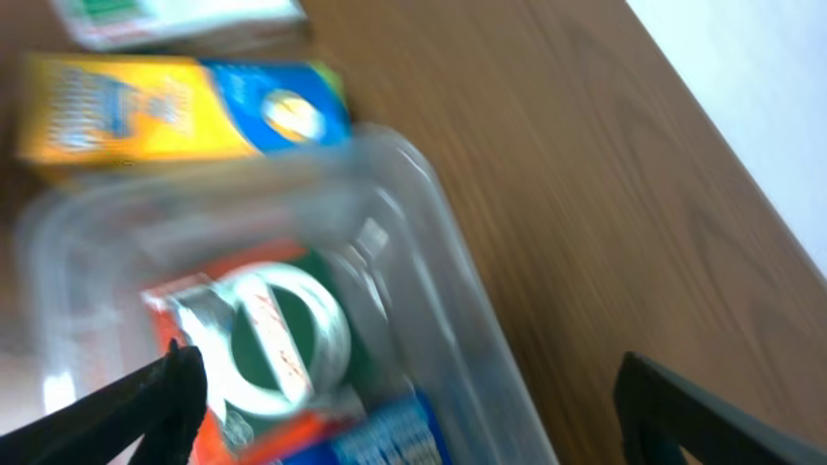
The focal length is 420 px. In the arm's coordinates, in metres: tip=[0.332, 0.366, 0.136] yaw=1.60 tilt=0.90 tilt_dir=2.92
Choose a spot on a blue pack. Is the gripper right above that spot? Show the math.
Blue pack: at (389, 441)
Spot straight below the gripper: (338, 403)
Offset right in the picture ≈ 0.024 m
Offset up in the picture ≈ -0.015 m
Picture right, in the arm's axes = (cos(yaw), sin(yaw)) = (cos(1.60), sin(1.60)) = (-0.029, 1.000)
Picture up, in the arm's axes = (-sin(yaw), cos(yaw)) = (-1.000, -0.029)
Move = offset right * picture right + offset up * picture up = 0.024 * (-0.029, 1.000) + (-0.015) * (-1.000, -0.029) = (0.014, 0.024) m
New position = tip + move = (0.332, 0.366) + (0.014, 0.024) = (0.346, 0.390) m
Distance to move = sqrt(0.014^2 + 0.024^2) = 0.028 m
Lined up (within 0.02 m)? 0.028 >= 0.02, so no
